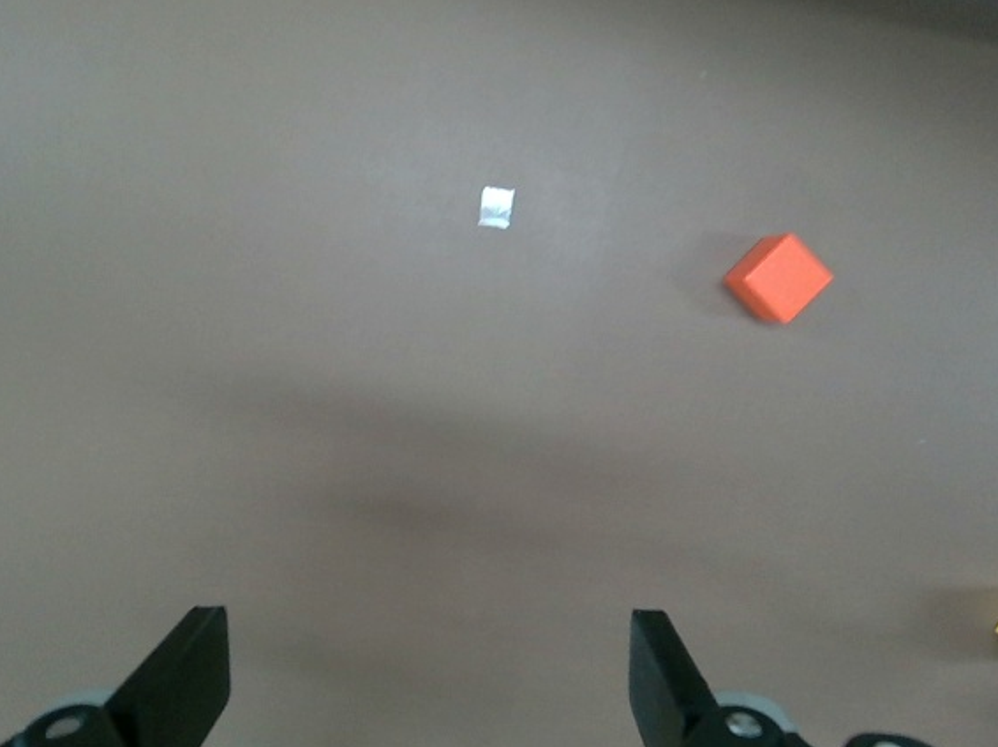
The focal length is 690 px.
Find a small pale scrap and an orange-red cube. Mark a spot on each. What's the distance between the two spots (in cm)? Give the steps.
Small pale scrap: at (494, 199), depth ≈ 55.5 cm
Orange-red cube: at (780, 275), depth ≈ 51.4 cm
Offset in the image plane ≈ 22.5 cm
Depth offset = 55.5 - 51.4 = 4.1 cm
Straight-line distance = sqrt(offset in the image plane^2 + depth offset^2) = sqrt(22.5^2 + 4.1^2) = 22.9 cm
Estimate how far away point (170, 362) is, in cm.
57.8
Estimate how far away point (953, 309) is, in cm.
56.0
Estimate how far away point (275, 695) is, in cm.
61.7
